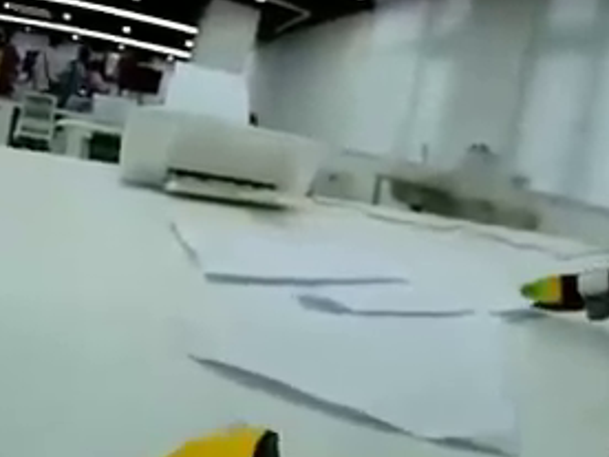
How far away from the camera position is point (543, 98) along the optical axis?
8.732 feet

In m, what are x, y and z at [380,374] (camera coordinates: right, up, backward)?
(0.045, -0.092, -0.281)

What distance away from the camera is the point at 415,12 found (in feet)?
13.35

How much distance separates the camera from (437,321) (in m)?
0.41

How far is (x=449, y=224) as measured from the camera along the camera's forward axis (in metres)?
1.34

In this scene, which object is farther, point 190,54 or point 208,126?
point 190,54

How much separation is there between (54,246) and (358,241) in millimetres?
481

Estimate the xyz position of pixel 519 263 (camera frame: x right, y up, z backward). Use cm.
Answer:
(42.0, -7.2, -84.3)

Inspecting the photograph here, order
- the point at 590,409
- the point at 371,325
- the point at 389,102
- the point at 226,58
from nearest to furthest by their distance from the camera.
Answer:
the point at 590,409, the point at 371,325, the point at 389,102, the point at 226,58

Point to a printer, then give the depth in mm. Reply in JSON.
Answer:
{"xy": [217, 153], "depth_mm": 911}

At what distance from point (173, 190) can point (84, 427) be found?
67.5cm

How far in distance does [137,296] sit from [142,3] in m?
6.88

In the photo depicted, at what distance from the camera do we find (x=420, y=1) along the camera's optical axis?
4.02 metres

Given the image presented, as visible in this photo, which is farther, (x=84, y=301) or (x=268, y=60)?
(x=268, y=60)

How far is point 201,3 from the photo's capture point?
238.18 inches

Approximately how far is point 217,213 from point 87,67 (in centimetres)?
624.7

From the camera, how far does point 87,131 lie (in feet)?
11.89

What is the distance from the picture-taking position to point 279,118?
635.3 cm
